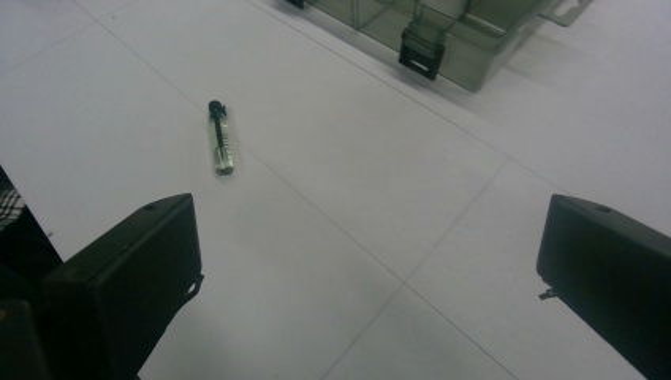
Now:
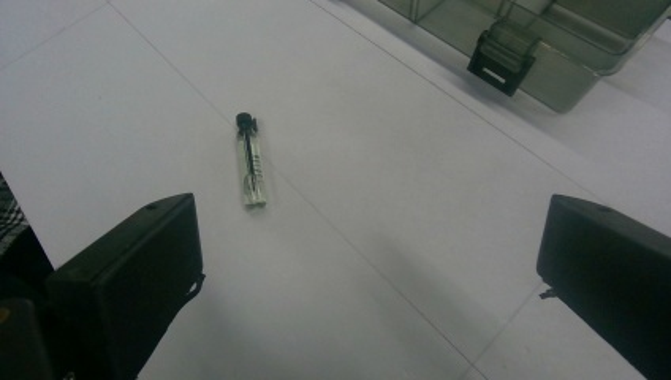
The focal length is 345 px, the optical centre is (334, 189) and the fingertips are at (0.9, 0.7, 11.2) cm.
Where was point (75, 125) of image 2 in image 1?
[68, 121]
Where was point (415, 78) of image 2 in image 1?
[358, 71]
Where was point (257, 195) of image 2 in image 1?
[225, 162]
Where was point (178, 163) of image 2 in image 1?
[158, 145]
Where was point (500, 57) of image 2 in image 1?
[420, 48]
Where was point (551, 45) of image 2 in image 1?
[453, 34]
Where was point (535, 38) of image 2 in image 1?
[440, 30]
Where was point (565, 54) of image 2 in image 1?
[464, 41]
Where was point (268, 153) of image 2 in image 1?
[235, 132]
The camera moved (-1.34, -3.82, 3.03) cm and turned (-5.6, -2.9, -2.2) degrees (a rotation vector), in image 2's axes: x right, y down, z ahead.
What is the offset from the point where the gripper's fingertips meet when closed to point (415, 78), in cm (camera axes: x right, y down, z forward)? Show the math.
In image 1: (358, 71)
Lens distortion: small
Without the rotation = (358, 71) rotated by (5.6, 2.9, 2.2) degrees = (382, 33)
Parallax in y = 33 - 78 = -45 px
Pixels from centre = 33 - 189 = -156 px
Depth = (focal length * move down - pixels from centre * move ahead) / parallax = (345 * (-3.82) - (-156) * 3.03) / (-45) = (-1317.9 - (-472.68)) / (-45) = -845.22 / (-45) = 18.8 cm
Right of the camera = (x - centre x) * depth / focal length = (415 - 334) * 18.8 / 345 = 4.4 cm
Down from the camera = (y - centre y) * depth / focal length = (78 - 189) * 18.8 / 345 = -6.0 cm
Offset = (right, down, depth) - fingertips = (4.4, -6.0, 18.8) - (0.9, 0.7, 11.2) = (3.5, -6.7, 7.6) cm
Between the fingers? no
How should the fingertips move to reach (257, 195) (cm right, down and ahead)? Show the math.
In image 1: (225, 162)
Lens distortion: small
Without the rotation = (225, 162) rotated by (5.6, 2.9, 2.2) degrees = (244, 124)
Parallax in y = 124 - 195 = -71 px
Pixels from centre = 124 - 189 = -65 px
Depth = (focal length * move down - pixels from centre * move ahead) / parallax = (345 * (-3.82) - (-65) * 3.03) / (-71) = (-1317.9 - (-196.95)) / (-71) = -1120.95 / (-71) = 15.8 cm
Right of the camera = (x - centre x) * depth / focal length = (257 - 334) * 15.8 / 345 = -3.5 cm
Down from the camera = (y - centre y) * depth / focal length = (195 - 189) * 15.8 / 345 = 0.3 cm
Offset = (right, down, depth) - fingertips = (-3.5, 0.3, 15.8) - (0.9, 0.7, 11.2) = (-4.4, -0.4, 4.6) cm
Between the fingers? no
